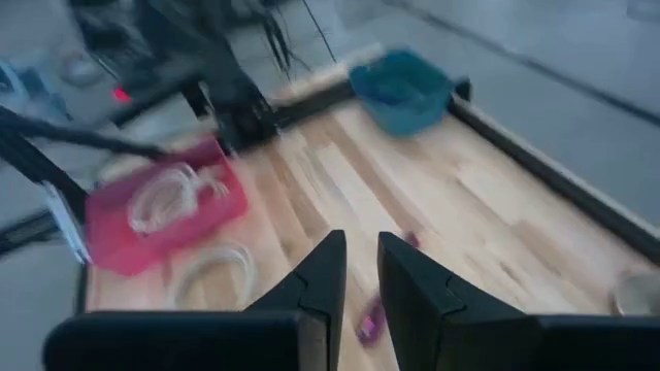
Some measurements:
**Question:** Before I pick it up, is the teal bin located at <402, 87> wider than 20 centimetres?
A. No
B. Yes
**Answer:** A

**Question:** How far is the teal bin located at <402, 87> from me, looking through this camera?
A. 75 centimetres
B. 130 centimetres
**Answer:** A

